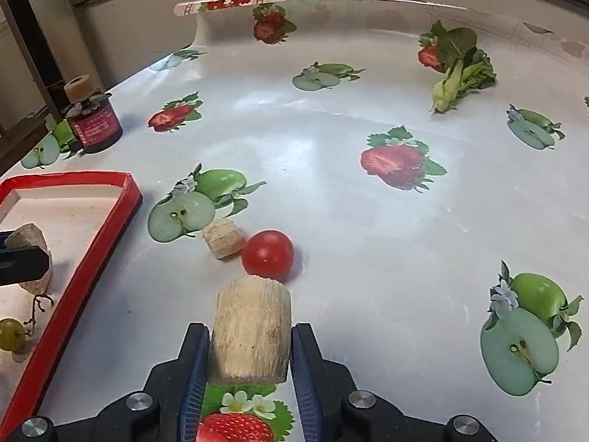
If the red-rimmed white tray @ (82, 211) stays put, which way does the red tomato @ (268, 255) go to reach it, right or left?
Left
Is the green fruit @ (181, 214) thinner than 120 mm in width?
Yes
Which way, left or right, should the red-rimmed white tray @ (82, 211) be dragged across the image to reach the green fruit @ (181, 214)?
Right
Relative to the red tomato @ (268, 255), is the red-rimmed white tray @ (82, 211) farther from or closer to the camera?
Farther
